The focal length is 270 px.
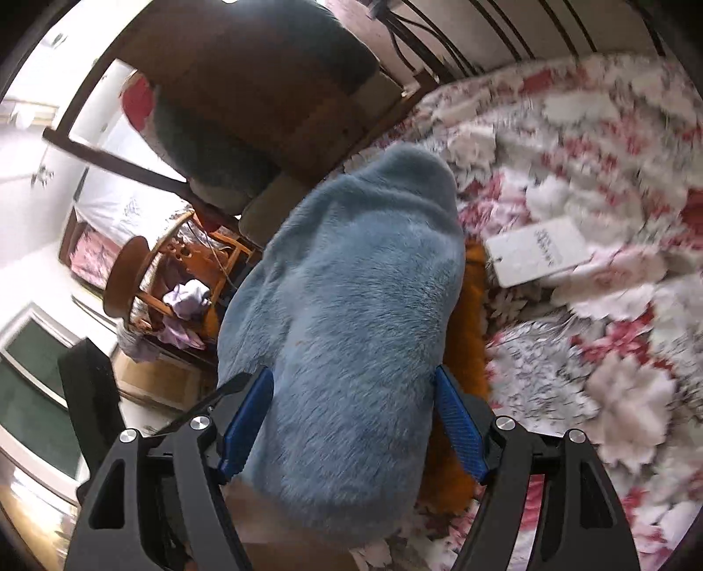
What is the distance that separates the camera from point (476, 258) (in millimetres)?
220

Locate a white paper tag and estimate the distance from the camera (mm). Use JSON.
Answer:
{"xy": [536, 257], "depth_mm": 191}

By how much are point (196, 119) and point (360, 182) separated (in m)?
0.399

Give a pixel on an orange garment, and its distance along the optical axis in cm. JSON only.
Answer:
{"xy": [466, 352], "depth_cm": 18.2}

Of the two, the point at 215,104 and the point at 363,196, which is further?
the point at 215,104

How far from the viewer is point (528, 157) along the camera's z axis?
0.729ft

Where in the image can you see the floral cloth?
(593,352)

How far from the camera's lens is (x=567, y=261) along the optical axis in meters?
0.171

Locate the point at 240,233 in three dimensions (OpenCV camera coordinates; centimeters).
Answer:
(-24.6, -14.5, 55.0)

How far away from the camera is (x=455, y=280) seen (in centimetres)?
14.8

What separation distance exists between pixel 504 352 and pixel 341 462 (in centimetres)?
15.6

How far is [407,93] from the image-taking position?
44.6 centimetres

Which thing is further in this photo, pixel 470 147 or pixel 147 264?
pixel 147 264

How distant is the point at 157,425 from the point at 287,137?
1.870 m

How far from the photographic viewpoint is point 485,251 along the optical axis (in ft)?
0.734

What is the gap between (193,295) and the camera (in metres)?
0.762

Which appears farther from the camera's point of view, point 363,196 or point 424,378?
point 363,196

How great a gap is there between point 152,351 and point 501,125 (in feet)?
5.173

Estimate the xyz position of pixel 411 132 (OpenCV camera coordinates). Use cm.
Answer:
(10.3, -29.1, 40.1)

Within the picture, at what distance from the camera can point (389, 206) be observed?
0.167 m
